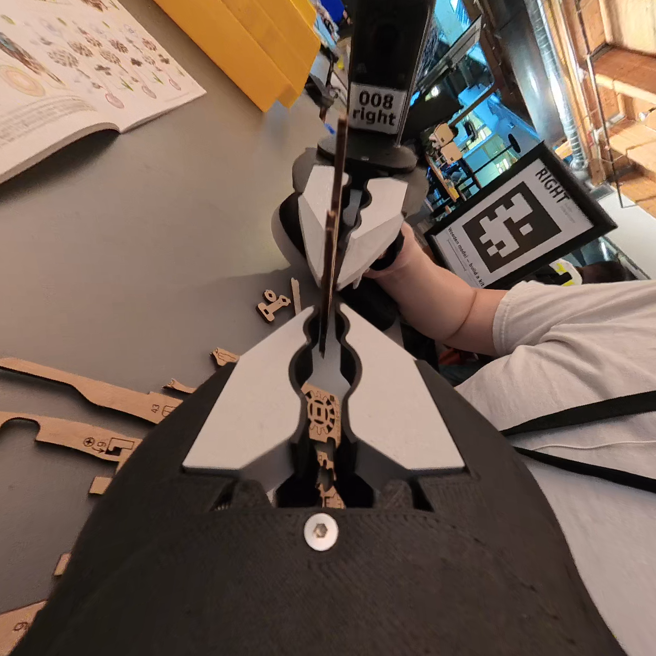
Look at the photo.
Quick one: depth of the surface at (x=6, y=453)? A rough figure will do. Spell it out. nine centimetres
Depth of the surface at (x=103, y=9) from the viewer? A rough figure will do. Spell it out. twenty-three centimetres
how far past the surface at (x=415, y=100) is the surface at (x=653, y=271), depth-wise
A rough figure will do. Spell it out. two hundred fifty-two centimetres
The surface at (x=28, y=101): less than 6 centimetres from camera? no
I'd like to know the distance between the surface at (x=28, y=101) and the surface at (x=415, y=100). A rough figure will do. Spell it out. one hundred seventy-seven centimetres
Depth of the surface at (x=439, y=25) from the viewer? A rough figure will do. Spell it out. four hundred sixteen centimetres
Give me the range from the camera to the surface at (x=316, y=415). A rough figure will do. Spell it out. nineteen centimetres
